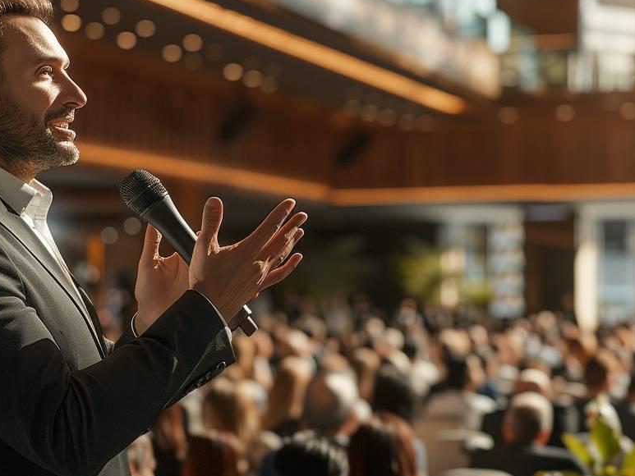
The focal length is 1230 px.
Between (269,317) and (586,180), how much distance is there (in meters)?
8.40

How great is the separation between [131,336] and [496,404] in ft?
27.9

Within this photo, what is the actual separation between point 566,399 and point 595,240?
2261 centimetres

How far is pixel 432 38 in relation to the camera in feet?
61.7

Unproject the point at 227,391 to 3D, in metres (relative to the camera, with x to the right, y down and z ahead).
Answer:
(-0.49, 0.83, 6.67)

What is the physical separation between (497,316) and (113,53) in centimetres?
1431

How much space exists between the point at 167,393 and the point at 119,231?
1005 inches

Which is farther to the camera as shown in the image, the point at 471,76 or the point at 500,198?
the point at 500,198

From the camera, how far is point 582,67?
24644 millimetres

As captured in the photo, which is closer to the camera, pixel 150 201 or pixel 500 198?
pixel 150 201

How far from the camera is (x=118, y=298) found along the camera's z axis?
24.8 m

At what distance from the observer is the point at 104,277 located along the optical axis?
26.7m

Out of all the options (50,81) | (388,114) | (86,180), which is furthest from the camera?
(388,114)

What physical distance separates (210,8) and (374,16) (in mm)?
3016

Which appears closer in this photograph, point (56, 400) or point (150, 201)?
point (56, 400)

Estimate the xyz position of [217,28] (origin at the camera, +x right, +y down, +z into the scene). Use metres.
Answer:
(-1.21, -2.53, 14.87)

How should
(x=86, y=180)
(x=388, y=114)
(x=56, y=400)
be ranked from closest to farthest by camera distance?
1. (x=56, y=400)
2. (x=86, y=180)
3. (x=388, y=114)

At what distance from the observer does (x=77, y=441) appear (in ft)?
4.92

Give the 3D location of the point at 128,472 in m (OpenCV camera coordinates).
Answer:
(-0.28, 0.35, 1.82)

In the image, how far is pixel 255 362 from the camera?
39.7 feet

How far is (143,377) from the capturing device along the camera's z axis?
154 cm

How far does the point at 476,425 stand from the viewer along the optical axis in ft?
31.1

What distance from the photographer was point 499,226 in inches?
1297
